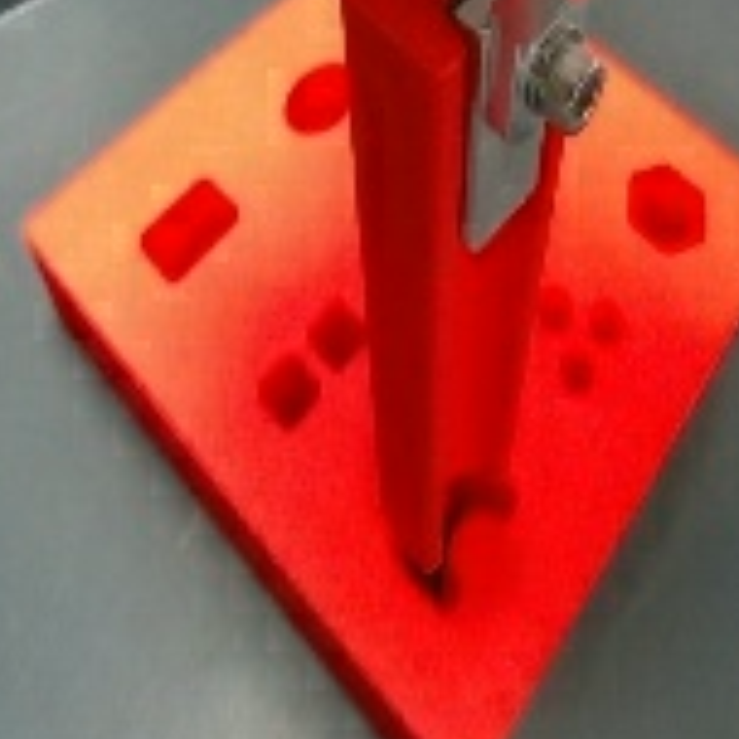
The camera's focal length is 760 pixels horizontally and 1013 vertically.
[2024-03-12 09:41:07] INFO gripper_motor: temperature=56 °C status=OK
Distance of the orange-red board located at column 702, row 337 relative to the surface at column 46, row 119?

approx 325 millimetres

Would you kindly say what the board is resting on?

A grey surface.

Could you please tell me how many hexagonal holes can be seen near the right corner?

One hexagonal hole.

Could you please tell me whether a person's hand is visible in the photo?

No, there is no hand visible in the photo.

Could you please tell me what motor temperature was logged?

The logged motor temperature was 56 °C.

